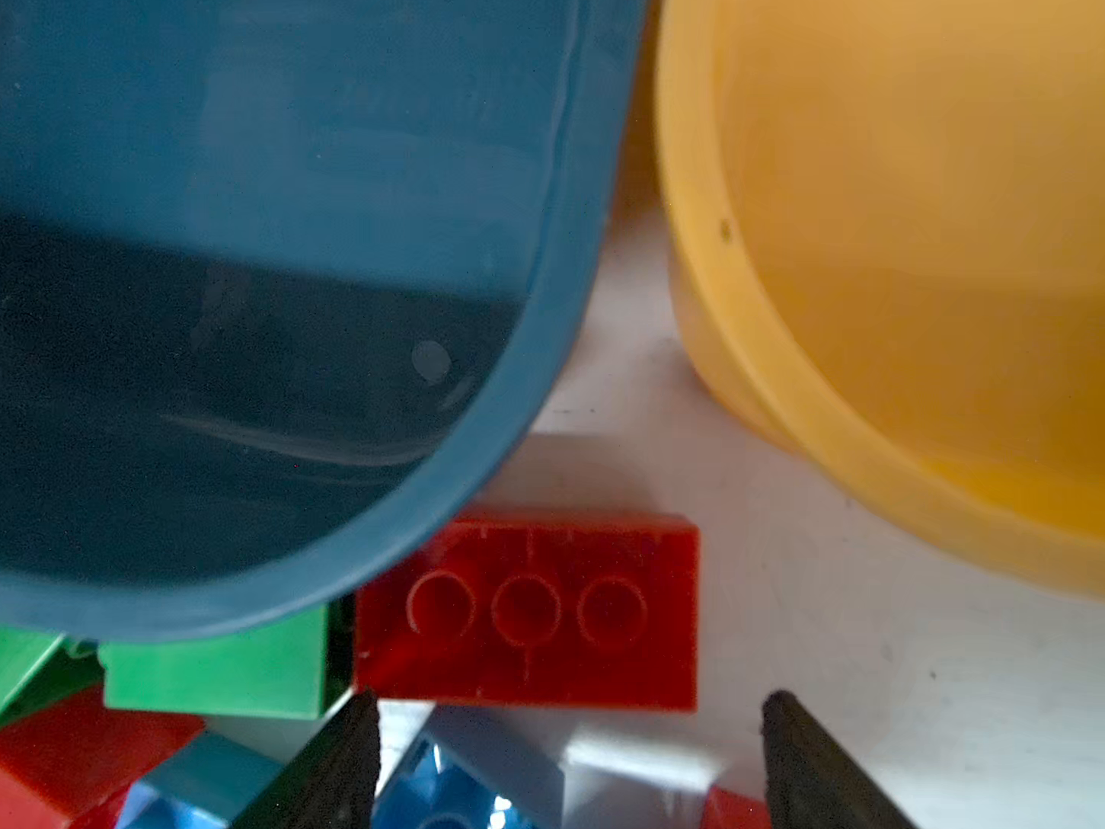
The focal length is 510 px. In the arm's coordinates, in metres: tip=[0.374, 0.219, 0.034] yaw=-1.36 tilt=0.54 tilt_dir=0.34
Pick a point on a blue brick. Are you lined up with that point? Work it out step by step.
Blue brick: at (469, 814)
Spot straight below the gripper: (567, 717)
Offset right in the image ≈ -0.019 m
Offset up in the image ≈ -0.019 m
Image right, in the arm's axes = (cos(yaw), sin(yaw)) = (cos(-1.36), sin(-1.36)) = (0.209, -0.978)
Image up, in the arm's axes = (-sin(yaw), cos(yaw)) = (0.978, 0.209)
Move = offset right · image right + offset up · image up = -0.019 · (0.209, -0.978) + (-0.019) · (0.978, 0.209) = (-0.023, 0.015) m
Goal = tip + move = (0.374, 0.219) + (-0.023, 0.015) = (0.351, 0.234) m
Length of the move = √((-0.023)² + 0.015²) = 0.027 m
Lined up (within 0.02 m)? 0.027 ≥ 0.02, so no
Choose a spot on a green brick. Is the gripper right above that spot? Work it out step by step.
Green brick: at (215, 670)
Spot straight below the gripper: (567, 717)
Offset right in the image ≈ -0.059 m
Offset up in the image ≈ 0.011 m
Image right, in the arm's axes = (cos(yaw), sin(yaw)) = (cos(-1.36), sin(-1.36)) = (0.209, -0.978)
Image up, in the arm's axes = (-sin(yaw), cos(yaw)) = (0.978, 0.209)
Move = offset right · image right + offset up · image up = -0.059 · (0.209, -0.978) + 0.011 · (0.978, 0.209) = (-0.002, 0.060) m
Goal = tip + move = (0.374, 0.219) + (-0.002, 0.060) = (0.372, 0.279) m
Length of the move = √((-0.002)² + 0.060²) = 0.060 m
Lined up (within 0.02 m)? 0.060 ≥ 0.02, so no
